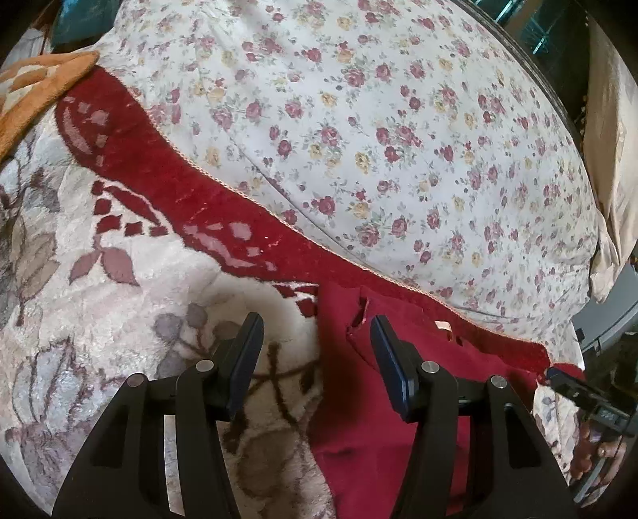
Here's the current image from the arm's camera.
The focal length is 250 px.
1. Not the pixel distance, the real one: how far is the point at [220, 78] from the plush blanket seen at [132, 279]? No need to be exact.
As the crow flies, the point at [220, 78] to the plush blanket seen at [132, 279] is 292 mm.
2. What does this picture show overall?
A wide-angle view shows black gripper jaws over a plain dark red cloth on a cream blanket with a red border, next to white fabric printed with small flowers.
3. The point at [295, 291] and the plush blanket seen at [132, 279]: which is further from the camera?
As for the point at [295, 291] and the plush blanket seen at [132, 279], the farther away is the point at [295, 291].
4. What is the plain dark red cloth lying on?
A patterned blanket with a red border
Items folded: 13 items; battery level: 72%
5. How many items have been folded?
13 items have been folded.
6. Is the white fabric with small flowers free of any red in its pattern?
No, its pattern includes small red flowers.
